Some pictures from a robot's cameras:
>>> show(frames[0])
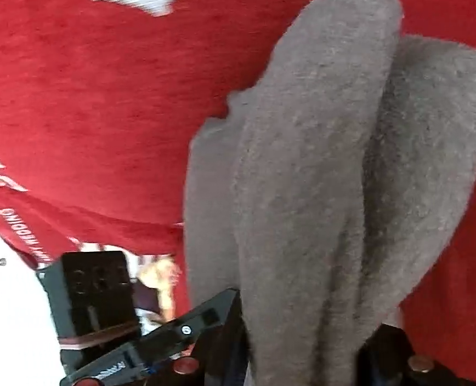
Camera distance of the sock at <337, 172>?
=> The camera is separated from the sock at <337, 172> by 8.0 centimeters.
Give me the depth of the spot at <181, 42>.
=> Relative to the camera, the spot at <181, 42> sits at a depth of 19.2 centimeters.
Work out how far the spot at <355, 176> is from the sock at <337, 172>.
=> The distance of the spot at <355, 176> from the sock at <337, 172> is about 0.5 centimeters.
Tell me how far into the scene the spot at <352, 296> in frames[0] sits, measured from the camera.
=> Seen from the camera, the spot at <352, 296> in frames[0] lies at a depth of 8.4 centimeters.
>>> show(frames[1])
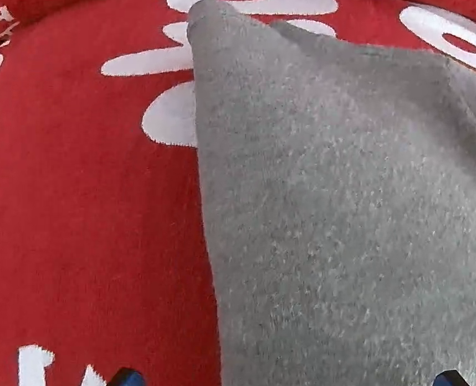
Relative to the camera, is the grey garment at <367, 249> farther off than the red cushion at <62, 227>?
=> no
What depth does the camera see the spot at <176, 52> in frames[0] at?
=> The camera is separated from the spot at <176, 52> in frames[0] by 20.1 centimeters.
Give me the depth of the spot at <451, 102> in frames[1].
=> Seen from the camera, the spot at <451, 102> in frames[1] lies at a depth of 15.1 centimeters.
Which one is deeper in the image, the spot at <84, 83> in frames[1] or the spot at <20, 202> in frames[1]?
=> Of the spot at <20, 202> in frames[1] and the spot at <84, 83> in frames[1], the more remote from the camera is the spot at <84, 83> in frames[1].
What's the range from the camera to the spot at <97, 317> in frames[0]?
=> The spot at <97, 317> in frames[0] is at a depth of 22.7 centimeters.
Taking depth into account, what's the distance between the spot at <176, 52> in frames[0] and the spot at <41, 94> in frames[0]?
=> The straight-line distance between the spot at <176, 52> in frames[0] and the spot at <41, 94> in frames[0] is 12.5 centimeters.
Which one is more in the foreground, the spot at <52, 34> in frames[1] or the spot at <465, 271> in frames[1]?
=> Of the spot at <52, 34> in frames[1] and the spot at <465, 271> in frames[1], nearest the camera position is the spot at <465, 271> in frames[1].
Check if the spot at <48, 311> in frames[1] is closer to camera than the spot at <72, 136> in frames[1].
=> yes
